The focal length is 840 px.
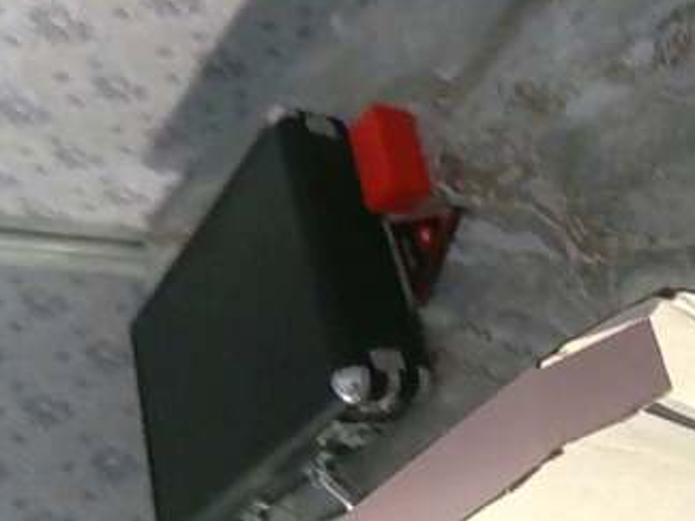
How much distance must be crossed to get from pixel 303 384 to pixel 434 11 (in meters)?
0.24

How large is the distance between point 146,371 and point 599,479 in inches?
20.17

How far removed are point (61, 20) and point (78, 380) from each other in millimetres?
390

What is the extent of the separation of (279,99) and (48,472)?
16.91 inches

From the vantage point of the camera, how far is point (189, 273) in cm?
63.2

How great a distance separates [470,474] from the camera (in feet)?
0.63

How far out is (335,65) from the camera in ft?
2.01

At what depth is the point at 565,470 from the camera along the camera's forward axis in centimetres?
23.7

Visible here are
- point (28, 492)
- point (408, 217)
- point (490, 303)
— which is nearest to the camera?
point (490, 303)

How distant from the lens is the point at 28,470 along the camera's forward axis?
0.80m

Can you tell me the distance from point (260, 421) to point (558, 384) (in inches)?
14.27

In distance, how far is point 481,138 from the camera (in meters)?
0.47

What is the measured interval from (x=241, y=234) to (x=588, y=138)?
0.822 feet

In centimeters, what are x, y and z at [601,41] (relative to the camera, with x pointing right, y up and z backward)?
(12.3, 10.5, -40.4)

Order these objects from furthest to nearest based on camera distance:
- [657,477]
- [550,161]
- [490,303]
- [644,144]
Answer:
[490,303], [550,161], [644,144], [657,477]

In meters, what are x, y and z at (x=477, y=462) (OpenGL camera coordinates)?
(0.030, -0.047, -0.193)

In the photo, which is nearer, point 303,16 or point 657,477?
point 657,477

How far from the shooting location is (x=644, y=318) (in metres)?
0.18

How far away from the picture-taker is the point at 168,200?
889mm

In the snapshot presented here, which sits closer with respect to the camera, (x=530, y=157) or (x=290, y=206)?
(x=530, y=157)

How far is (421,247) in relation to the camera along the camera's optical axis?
19.52 inches

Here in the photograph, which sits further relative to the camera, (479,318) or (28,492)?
(28,492)

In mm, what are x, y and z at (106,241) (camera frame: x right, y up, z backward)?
(-265, 21, -927)
